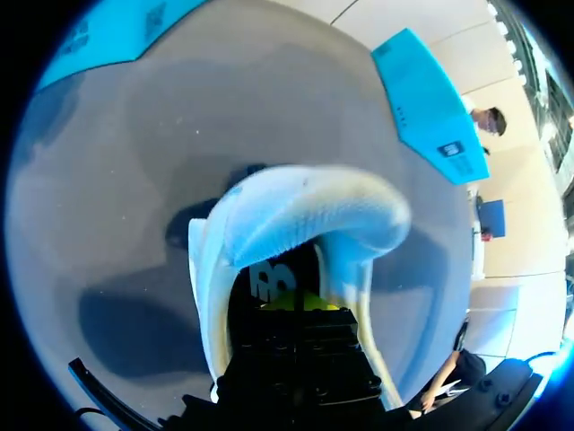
Could you tell me how far apart the spot at pixel 447,196 and the spot at pixel 203,140 really are? No need to be exact. Tell me briefly. Just about 53 cm.
Estimate depth: the spot at pixel 167,186. No need to be exact. Tell me briefly. Roughly 11 cm.
The spot at pixel 195,260 is how far from the camera? No need to be exact. Answer in a sentence. I'd estimate 11 cm.
